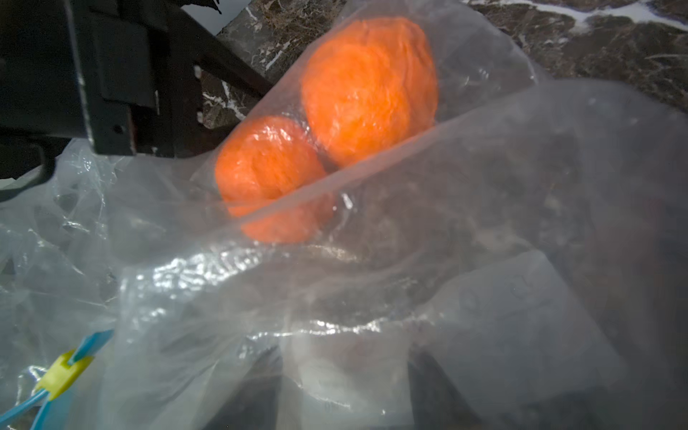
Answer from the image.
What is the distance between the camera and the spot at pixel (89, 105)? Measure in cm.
8.9 centimeters.
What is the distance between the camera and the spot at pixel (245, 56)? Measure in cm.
28.0 centimeters.
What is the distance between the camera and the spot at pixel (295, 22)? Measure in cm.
26.9 centimeters.
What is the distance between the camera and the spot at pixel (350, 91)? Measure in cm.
11.3 centimeters.
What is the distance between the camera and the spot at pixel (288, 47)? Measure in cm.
25.7 centimeters.
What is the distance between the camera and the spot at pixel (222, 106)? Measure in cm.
26.1 centimeters.
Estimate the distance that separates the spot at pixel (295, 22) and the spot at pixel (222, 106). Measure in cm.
12.0 centimeters.
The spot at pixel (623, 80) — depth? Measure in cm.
13.8 centimeters.
